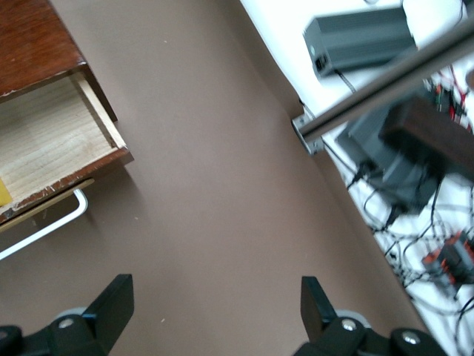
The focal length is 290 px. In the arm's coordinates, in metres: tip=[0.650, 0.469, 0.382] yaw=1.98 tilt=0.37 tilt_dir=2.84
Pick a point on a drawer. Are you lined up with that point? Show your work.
Drawer: at (60, 136)
Going straight down, the gripper lands at: (181, 243)
Error right in the picture ≈ -0.176 m
Error up in the picture ≈ 0.158 m
Picture right, in the arm's axes = (cos(yaw), sin(yaw)) = (cos(1.98), sin(1.98)) = (-0.398, 0.917)
Picture up, in the arm's axes = (-sin(yaw), cos(yaw)) = (-0.917, -0.398)
Move = error right * picture right + error up * picture up = -0.176 * (-0.398, 0.917) + 0.158 * (-0.917, -0.398) = (-0.075, -0.224) m
Goal = tip + move = (0.650, 0.469) + (-0.075, -0.224) = (0.575, 0.245) m
Length of the move = sqrt((-0.075)^2 + (-0.224)^2) = 0.236 m
Lined up (within 0.02 m)? 0.236 >= 0.02, so no
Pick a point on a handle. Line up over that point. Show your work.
Handle: at (81, 209)
Going straight down, the gripper lands at: (181, 243)
Error right in the picture ≈ -0.136 m
Error up in the picture ≈ 0.056 m
Picture right, in the arm's axes = (cos(yaw), sin(yaw)) = (cos(1.98), sin(1.98)) = (-0.398, 0.917)
Picture up, in the arm's axes = (-sin(yaw), cos(yaw)) = (-0.917, -0.398)
Move = error right * picture right + error up * picture up = -0.136 * (-0.398, 0.917) + 0.056 * (-0.917, -0.398) = (0.003, -0.147) m
Goal = tip + move = (0.650, 0.469) + (0.003, -0.147) = (0.653, 0.322) m
Length of the move = sqrt(0.003^2 + (-0.147)^2) = 0.147 m
Lined up to begin with (within 0.02 m)? 0.147 >= 0.02, so no
